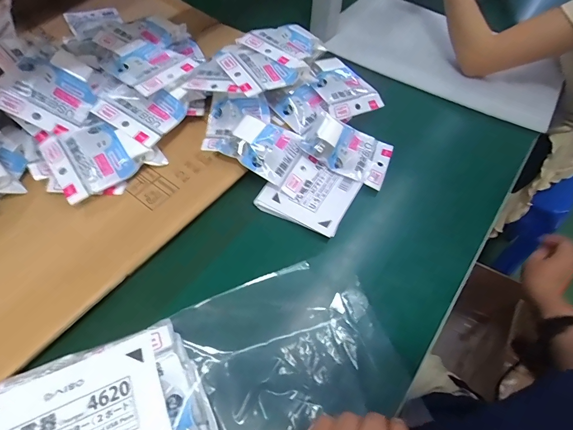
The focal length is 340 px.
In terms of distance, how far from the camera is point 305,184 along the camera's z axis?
48.0cm

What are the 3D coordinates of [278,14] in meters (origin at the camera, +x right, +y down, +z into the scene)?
(-0.019, -0.462, 0.795)

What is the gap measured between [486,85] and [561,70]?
0.361 feet

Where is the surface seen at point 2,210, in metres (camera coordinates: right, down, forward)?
(-0.362, -0.005, 0.438)

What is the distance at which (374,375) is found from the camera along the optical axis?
0.35 meters

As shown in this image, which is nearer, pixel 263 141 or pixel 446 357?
pixel 263 141

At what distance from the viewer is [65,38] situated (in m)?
0.62

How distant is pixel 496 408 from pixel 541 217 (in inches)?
27.31

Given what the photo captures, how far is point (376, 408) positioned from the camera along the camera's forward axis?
33.7cm

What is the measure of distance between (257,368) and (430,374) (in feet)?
1.05

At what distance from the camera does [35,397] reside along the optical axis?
279 millimetres

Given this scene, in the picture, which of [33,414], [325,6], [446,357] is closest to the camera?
[33,414]

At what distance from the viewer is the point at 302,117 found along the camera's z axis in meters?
0.53

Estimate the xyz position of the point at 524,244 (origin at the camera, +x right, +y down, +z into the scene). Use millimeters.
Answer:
(631, 79, 915)

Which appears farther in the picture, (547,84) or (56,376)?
(547,84)

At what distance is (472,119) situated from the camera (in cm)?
54.5

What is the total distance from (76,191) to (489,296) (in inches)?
37.84

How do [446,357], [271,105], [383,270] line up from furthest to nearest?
[446,357]
[271,105]
[383,270]

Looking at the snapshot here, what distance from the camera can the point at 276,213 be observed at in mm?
458

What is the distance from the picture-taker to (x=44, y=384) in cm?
28.6

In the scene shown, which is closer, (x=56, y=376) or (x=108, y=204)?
(x=56, y=376)

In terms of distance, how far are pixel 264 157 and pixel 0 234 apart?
1.107 ft

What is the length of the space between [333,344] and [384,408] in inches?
2.94
